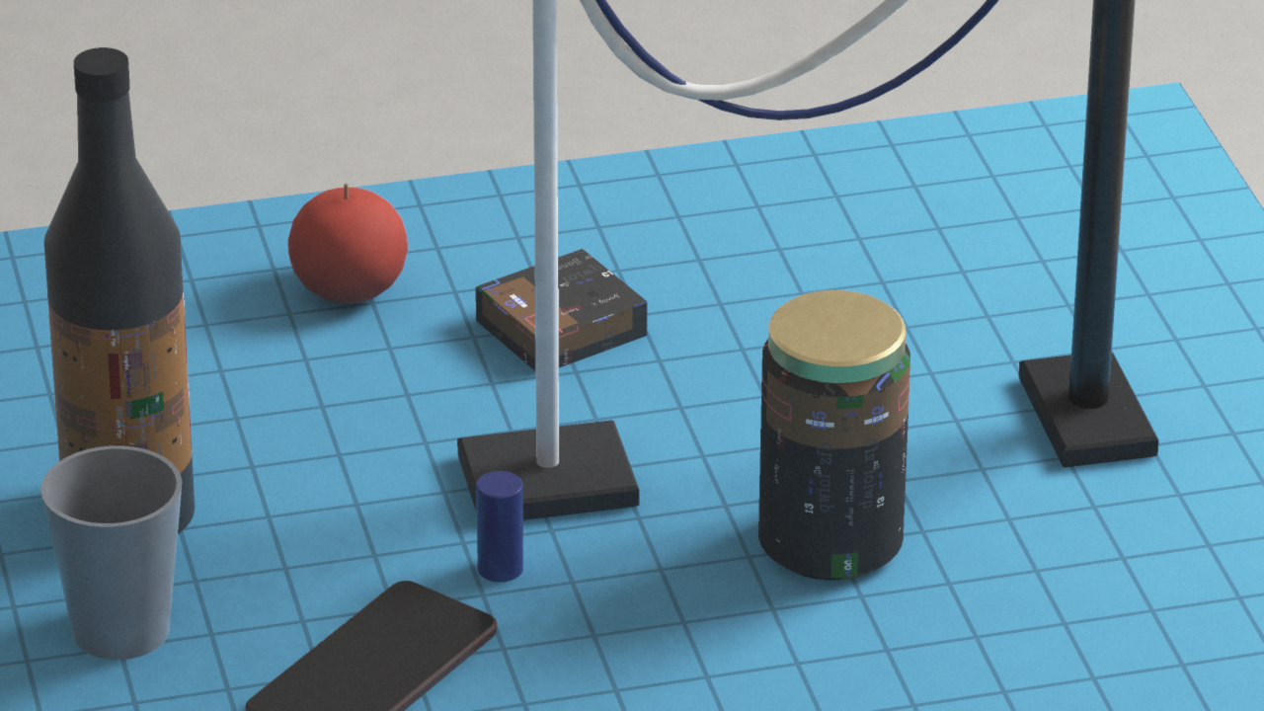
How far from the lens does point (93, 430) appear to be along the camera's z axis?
113.37 inches

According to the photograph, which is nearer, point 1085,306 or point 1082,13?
point 1085,306

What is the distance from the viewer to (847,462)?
2.848 meters

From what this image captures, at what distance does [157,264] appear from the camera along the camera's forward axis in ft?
9.282

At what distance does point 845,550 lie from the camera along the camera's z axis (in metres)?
2.882

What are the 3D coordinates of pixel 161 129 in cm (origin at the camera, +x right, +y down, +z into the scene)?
(-47.2, -22.7, 512.4)

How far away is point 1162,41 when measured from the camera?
17.314 feet

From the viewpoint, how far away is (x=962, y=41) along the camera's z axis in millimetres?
5276

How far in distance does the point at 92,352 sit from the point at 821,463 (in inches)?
16.20

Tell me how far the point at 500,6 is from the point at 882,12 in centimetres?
251.0

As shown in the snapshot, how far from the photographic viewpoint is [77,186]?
110.93 inches

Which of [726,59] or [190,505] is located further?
[726,59]

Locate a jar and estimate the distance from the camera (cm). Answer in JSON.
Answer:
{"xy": [833, 434], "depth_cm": 283.7}

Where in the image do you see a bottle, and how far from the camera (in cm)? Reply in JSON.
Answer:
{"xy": [117, 289], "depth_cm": 282.5}

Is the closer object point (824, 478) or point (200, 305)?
point (824, 478)

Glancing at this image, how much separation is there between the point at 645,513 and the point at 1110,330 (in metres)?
0.295

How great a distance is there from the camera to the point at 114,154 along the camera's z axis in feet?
9.197

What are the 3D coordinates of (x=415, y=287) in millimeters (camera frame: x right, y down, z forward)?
(-134, -42, 3152)

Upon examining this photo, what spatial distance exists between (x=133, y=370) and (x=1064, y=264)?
25.13 inches
